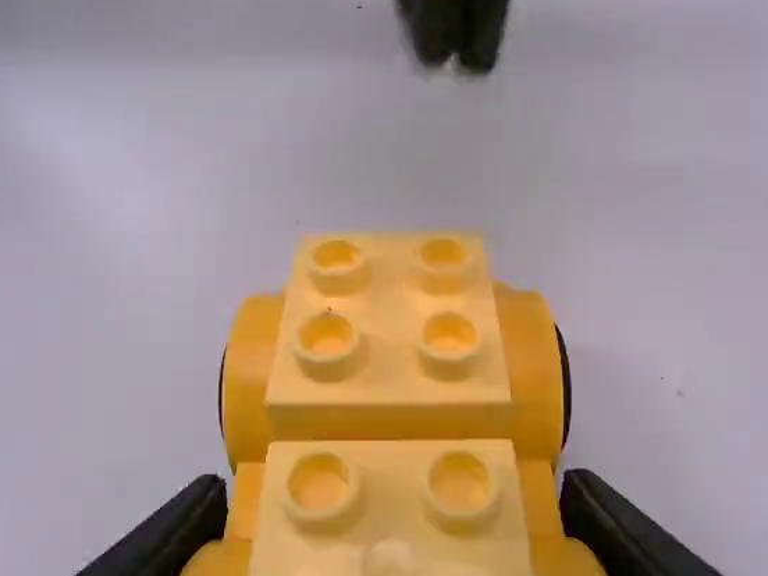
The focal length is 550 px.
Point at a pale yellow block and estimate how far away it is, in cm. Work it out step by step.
Location: (383, 534)
Opposite edges: (256, 535), (526, 535)
Apparent size = 526 - 256 = 270 px
Physical size ≈ 3.1 cm
Depth = focal length × physical size / apparent size = 550 × 3.1 / 270 = 6.3 cm
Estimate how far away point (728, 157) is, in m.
0.179
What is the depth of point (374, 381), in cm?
7.4
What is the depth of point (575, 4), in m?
0.267
